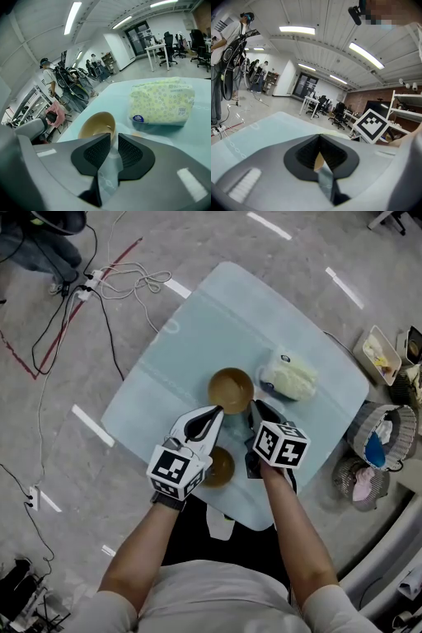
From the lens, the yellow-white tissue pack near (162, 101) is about eight centimetres away.
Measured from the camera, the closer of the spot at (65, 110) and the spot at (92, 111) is the spot at (92, 111).
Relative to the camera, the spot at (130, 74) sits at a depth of two hundred thirty-one centimetres.
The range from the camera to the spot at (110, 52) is two hundred seventy-nine centimetres.
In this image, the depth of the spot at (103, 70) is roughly three hundred thirty-eight centimetres.
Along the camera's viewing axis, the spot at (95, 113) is thirty centimetres out.
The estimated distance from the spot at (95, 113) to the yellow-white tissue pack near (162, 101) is twenty-seven centimetres.
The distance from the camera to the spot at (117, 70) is three hundred thirty-one centimetres.
